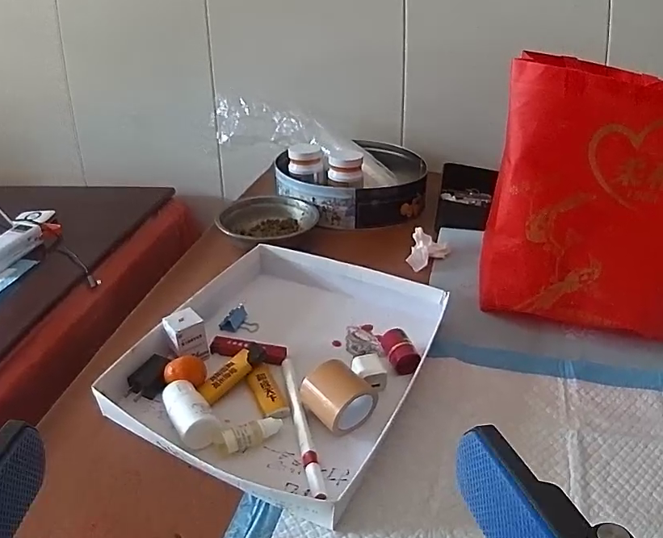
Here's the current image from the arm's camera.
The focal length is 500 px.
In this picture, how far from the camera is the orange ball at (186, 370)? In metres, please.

0.439 metres.

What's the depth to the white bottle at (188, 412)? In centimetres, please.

39.1 centimetres.

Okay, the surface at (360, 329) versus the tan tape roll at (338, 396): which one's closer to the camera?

The tan tape roll at (338, 396).

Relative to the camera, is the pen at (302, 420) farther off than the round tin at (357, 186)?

No.

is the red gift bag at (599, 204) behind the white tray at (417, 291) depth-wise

No.

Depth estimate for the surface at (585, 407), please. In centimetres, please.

45.0 centimetres.

